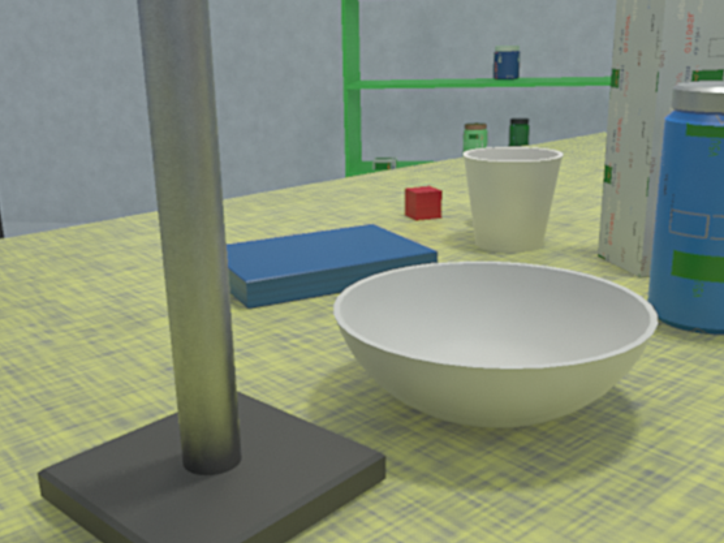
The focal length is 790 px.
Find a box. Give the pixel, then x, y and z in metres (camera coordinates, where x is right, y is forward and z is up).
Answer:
(317, 263), at (-0.033, 0.582, 0.006)

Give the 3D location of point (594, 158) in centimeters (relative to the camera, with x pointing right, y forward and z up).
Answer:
(33.1, 114.7, 16.1)

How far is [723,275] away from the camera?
473 millimetres

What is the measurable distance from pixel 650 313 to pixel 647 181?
8.89 inches

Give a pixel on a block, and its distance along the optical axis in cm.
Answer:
(423, 203), 79.3 cm

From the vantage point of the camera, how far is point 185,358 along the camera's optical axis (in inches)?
11.85

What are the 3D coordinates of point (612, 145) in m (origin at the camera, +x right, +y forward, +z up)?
(0.194, 0.624, 0.098)

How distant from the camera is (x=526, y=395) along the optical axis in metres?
0.34

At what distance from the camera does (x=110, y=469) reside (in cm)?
32.0

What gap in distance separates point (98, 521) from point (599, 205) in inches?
26.67

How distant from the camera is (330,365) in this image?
0.46 meters

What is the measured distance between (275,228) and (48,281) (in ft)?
0.76

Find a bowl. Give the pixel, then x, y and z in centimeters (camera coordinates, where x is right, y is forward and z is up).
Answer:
[494, 332], at (7.6, 46.0, -3.5)

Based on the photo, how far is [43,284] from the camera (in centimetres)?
61.5

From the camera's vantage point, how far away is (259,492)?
302 mm

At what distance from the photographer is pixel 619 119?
0.61 meters

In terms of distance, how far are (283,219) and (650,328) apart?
50.4 cm
